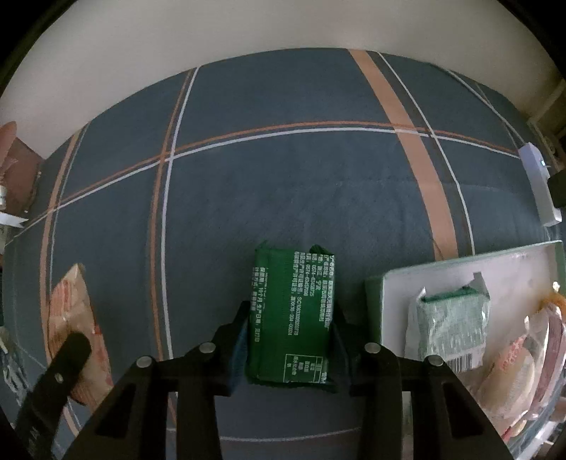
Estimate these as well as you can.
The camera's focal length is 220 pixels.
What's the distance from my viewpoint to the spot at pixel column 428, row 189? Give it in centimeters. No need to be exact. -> 14 cm
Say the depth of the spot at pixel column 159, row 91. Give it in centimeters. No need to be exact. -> 18 cm
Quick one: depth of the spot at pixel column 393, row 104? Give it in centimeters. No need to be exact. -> 16 cm
